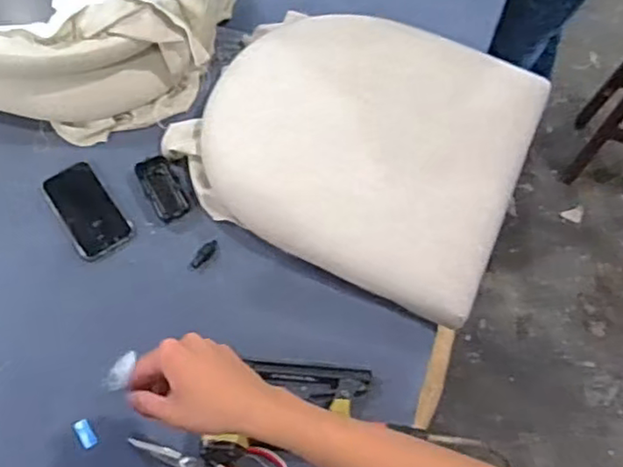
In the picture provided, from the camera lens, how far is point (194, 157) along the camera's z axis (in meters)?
0.94

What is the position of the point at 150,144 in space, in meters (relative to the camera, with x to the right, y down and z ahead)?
(-0.251, -0.139, 0.977)

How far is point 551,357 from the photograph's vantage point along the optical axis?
162.4 centimetres

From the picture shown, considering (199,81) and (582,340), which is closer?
(199,81)

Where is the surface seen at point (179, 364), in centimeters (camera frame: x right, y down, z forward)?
(-11.3, 11.1, 53.7)

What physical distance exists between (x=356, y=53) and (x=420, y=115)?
0.15 metres

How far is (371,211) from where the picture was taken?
850 mm

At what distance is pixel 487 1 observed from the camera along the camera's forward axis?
1.27 metres

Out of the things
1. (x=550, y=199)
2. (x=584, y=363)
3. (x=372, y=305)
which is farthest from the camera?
(x=550, y=199)

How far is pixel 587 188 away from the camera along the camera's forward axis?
1904mm

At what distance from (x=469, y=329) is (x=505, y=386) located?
0.528ft

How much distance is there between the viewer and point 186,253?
2.841 feet

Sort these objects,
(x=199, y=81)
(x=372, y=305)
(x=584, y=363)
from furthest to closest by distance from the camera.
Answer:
(x=584, y=363) > (x=199, y=81) > (x=372, y=305)

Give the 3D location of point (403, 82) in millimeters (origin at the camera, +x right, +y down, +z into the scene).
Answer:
(131, -215, 913)

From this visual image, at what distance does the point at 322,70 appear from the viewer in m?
0.93

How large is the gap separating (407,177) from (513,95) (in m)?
0.20

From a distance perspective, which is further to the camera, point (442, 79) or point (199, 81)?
point (199, 81)

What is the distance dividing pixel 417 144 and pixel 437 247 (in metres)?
0.14

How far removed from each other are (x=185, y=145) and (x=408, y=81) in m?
0.34

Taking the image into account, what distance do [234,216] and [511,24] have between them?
33.71 inches

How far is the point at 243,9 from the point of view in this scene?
1188 millimetres

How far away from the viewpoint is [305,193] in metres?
0.86

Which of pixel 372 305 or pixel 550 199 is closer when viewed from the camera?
pixel 372 305
